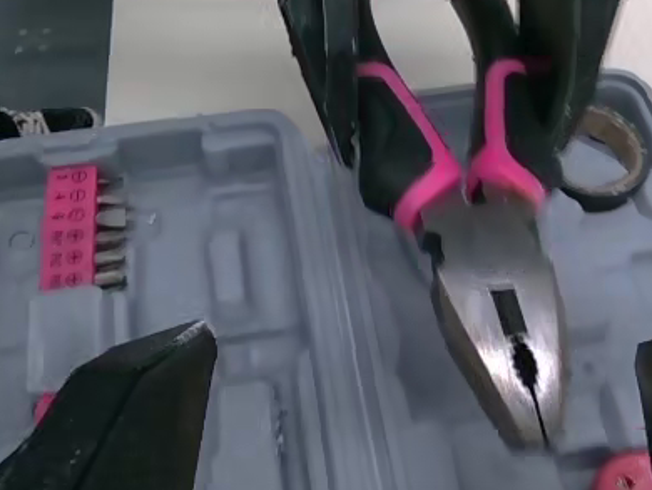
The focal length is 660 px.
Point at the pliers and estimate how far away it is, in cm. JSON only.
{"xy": [497, 300], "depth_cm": 13.9}
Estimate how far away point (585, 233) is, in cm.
22.0
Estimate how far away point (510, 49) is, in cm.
16.3
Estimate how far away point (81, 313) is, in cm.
18.9
